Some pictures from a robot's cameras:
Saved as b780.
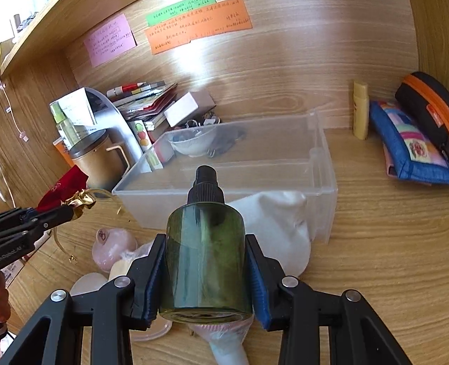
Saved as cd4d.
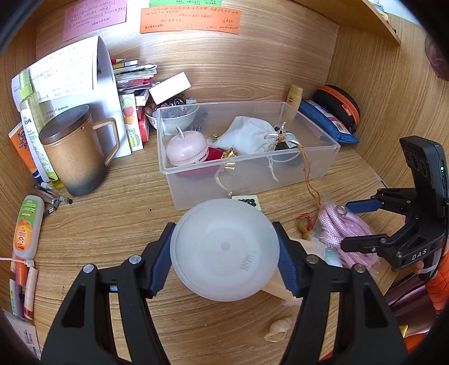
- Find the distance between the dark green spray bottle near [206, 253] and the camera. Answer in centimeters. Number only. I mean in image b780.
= 8.4
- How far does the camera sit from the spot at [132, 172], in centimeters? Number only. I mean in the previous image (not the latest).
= 27.9
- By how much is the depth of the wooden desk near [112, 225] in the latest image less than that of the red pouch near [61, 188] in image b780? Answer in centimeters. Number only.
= 3.1
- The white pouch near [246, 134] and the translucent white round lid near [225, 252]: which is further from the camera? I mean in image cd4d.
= white pouch
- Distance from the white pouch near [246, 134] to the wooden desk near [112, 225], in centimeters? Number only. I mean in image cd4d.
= 22.5
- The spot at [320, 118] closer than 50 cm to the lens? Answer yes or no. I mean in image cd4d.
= yes
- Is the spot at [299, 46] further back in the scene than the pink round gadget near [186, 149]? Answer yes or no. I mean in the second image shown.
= yes
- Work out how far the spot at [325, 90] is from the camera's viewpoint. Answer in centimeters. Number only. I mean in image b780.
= 33.1
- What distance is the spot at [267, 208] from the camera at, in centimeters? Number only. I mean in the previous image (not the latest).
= 16.2
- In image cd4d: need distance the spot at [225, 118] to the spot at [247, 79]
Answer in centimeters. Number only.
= 14.8
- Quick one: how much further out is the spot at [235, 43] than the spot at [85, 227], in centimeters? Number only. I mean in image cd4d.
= 11.9
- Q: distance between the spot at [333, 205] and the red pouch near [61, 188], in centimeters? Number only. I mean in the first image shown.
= 28.6
